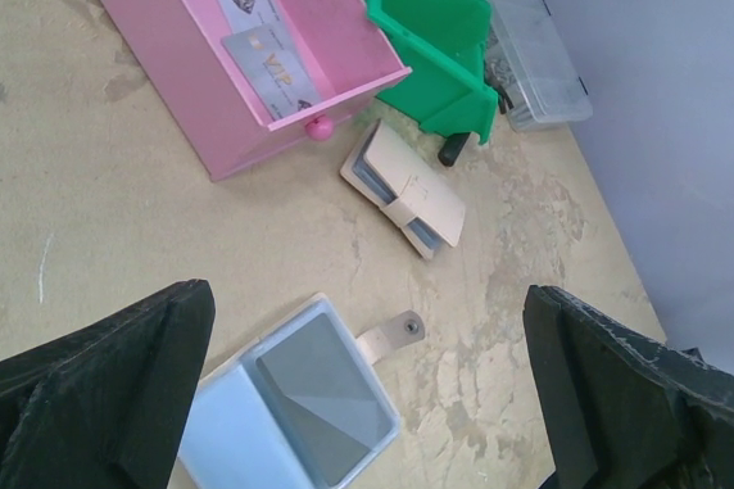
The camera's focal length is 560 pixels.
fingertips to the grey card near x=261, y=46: 32.0 cm
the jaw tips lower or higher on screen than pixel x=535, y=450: higher
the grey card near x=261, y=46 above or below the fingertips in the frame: above
